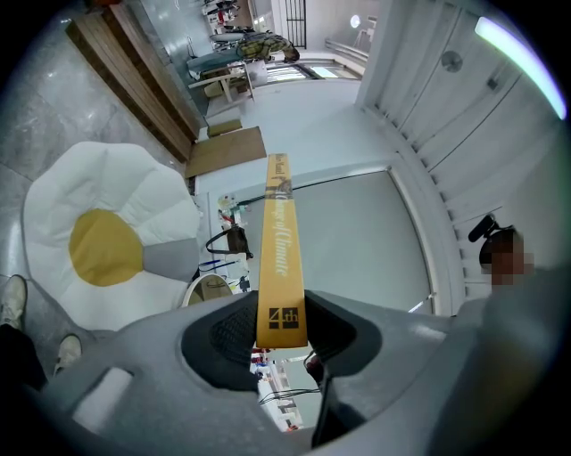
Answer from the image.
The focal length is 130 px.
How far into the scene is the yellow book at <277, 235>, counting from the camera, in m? around 0.122 m
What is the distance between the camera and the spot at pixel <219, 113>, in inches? around 44.5 in
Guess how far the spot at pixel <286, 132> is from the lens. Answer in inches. around 62.9 in
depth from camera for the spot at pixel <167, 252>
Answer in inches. around 22.8 in
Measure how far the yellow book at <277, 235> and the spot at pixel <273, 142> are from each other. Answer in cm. around 182.7 cm
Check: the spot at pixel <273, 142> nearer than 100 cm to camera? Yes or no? no
